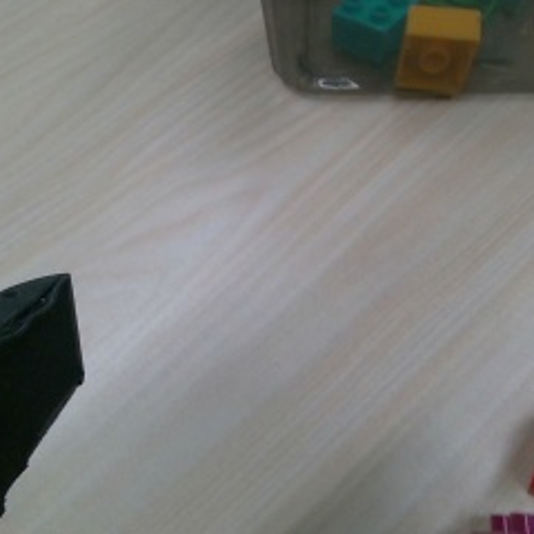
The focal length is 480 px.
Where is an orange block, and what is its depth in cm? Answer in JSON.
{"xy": [443, 27], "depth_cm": 20.1}
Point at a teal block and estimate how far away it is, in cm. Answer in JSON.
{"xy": [359, 25], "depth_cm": 20.4}
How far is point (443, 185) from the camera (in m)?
0.216
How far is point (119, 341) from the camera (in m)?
0.192
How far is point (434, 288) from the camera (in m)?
0.193
